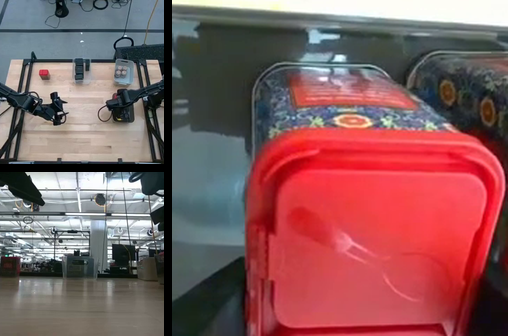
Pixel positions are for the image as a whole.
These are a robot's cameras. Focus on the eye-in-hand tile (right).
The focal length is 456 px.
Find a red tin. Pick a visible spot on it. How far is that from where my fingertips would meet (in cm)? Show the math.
Where the fingertips would meet: pixel (358, 275), depth ≈ 10.9 cm
Red tin: pixel (369, 272), depth ≈ 8.5 cm
Forward = object depth − fingertip depth = 8.5 − 10.9 = -2.4 cm
Right of the fingertips ≈ 0.0 cm
Down from the fingertips ≈ -0.5 cm
Distance = √(forward² + right² + down²) = √((-2.4)² + 0.0² + (-0.5)²) = 2.5 cm
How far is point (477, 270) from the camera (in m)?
0.089
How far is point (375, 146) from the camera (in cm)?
7.7
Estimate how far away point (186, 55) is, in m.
0.148
